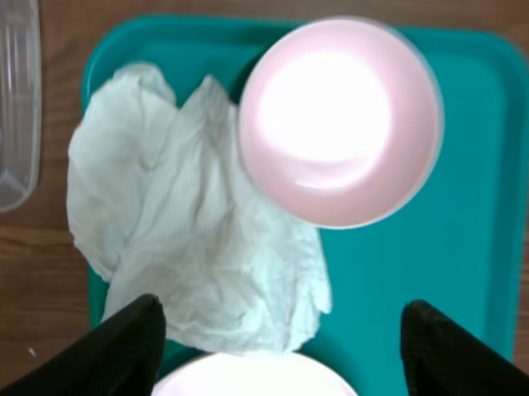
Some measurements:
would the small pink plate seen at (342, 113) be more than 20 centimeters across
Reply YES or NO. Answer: NO
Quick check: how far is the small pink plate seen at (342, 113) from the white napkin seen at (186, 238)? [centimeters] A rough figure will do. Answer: 13 centimeters
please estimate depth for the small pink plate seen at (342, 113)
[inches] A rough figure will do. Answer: 11 inches
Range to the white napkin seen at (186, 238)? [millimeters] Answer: 258 millimeters
